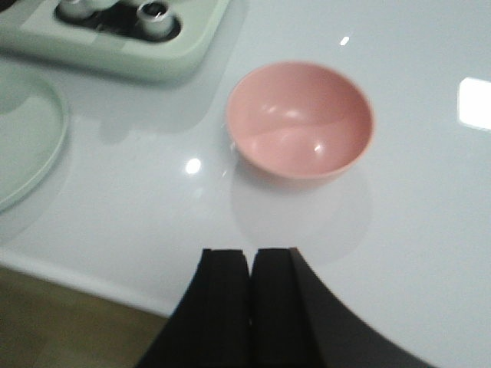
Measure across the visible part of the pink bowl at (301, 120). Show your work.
Actual size ≈ 12.9 cm
Edge pixels: (227, 119), (372, 119)
Apparent size = 372 − 227 = 145 px
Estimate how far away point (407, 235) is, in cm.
34.6
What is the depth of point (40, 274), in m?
0.32
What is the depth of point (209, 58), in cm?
46.0
